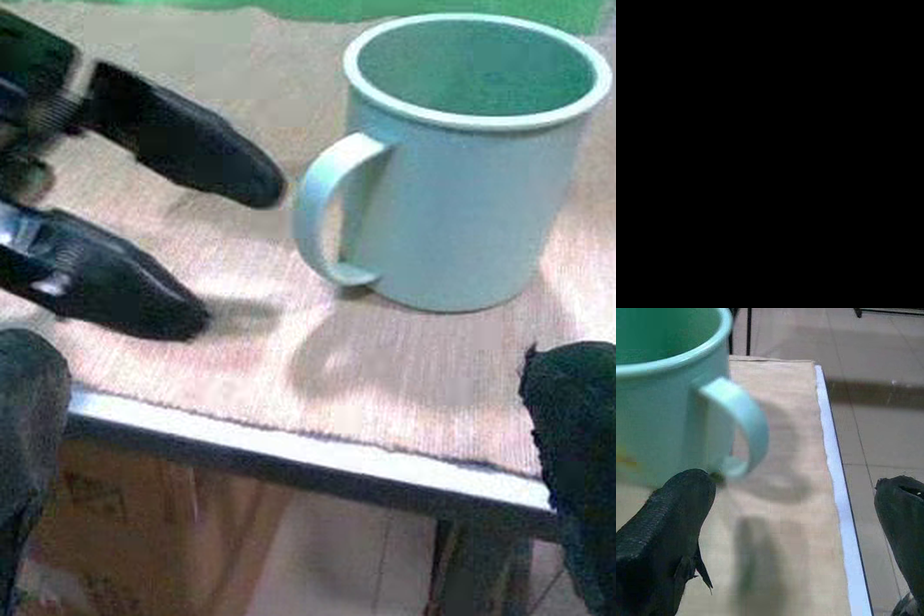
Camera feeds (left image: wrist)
- Planning a pinch grasp on the mug seen at 477,155: how wide is it?
A. 77mm B. 44mm
- A.
- Tell me the actual length of the mug seen at 477,155.
A. 62mm B. 108mm
- B.
- i need the depth for the mug seen at 477,155
A. 44mm B. 126mm C. 213mm D. 75mm
- C.
